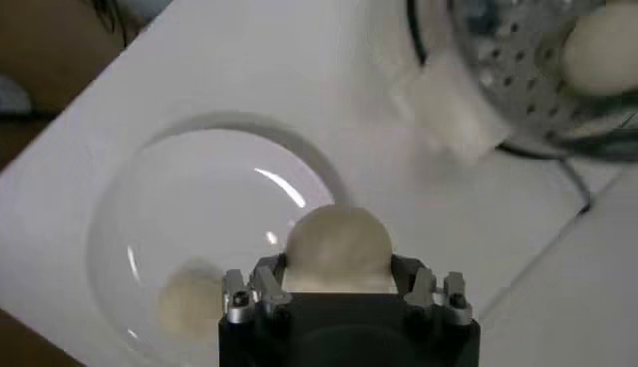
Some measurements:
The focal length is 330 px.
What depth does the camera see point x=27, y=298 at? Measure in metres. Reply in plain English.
Point x=27, y=298 has a depth from the camera of 0.409 metres.
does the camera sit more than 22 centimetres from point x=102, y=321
Yes.
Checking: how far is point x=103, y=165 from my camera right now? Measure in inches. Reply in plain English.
The distance between the lens and point x=103, y=165 is 15.6 inches.
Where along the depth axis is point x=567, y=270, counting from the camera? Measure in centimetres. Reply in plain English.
In camera coordinates, point x=567, y=270 has a depth of 45.9 centimetres.
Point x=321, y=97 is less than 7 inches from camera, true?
No.
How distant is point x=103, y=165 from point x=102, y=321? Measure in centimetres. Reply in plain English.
The distance of point x=102, y=321 from point x=103, y=165 is about 20.8 centimetres.
